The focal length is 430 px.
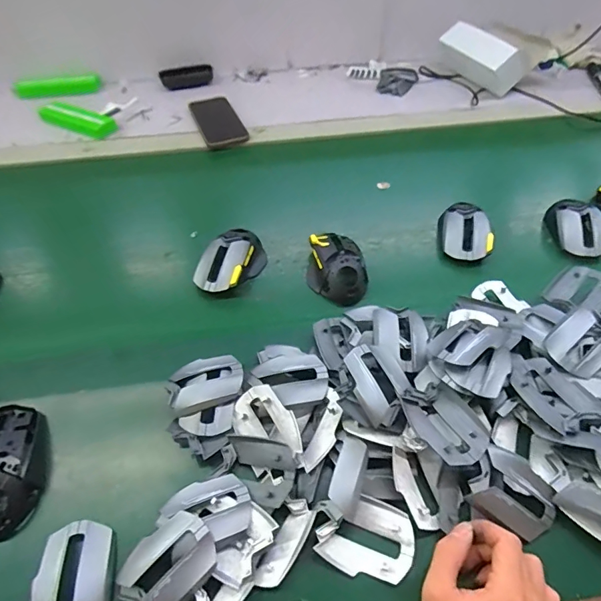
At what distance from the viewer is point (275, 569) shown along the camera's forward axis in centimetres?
35.9

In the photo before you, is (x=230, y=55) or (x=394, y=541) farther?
(x=230, y=55)

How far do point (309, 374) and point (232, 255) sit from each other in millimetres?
200

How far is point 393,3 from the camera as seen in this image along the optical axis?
3.494 feet

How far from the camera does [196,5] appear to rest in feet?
2.12

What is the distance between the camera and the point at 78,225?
2.730ft

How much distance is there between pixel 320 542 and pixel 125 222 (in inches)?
26.89

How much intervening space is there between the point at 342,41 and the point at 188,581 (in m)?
1.15

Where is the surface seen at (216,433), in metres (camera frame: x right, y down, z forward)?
(-0.083, 0.130, 0.422)

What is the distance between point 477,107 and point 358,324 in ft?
1.87

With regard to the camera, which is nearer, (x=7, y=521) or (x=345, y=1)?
(x=7, y=521)

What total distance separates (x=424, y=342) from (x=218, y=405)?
228 mm

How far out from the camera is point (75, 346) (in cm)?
51.9

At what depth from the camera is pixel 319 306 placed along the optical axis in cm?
53.7

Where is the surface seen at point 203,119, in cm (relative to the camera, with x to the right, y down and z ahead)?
(-18.7, -34.7, 82.9)

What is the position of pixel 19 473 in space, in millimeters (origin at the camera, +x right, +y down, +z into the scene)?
(-251, 154, 386)

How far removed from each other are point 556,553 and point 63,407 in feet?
1.57

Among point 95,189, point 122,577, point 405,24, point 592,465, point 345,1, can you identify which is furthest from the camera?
point 405,24

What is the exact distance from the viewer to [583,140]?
81.1cm

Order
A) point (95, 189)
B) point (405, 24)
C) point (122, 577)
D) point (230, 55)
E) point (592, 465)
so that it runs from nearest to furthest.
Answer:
1. point (122, 577)
2. point (592, 465)
3. point (95, 189)
4. point (230, 55)
5. point (405, 24)

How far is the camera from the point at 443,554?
34.5 centimetres

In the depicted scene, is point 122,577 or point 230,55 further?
point 230,55

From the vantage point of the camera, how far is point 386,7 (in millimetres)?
1069
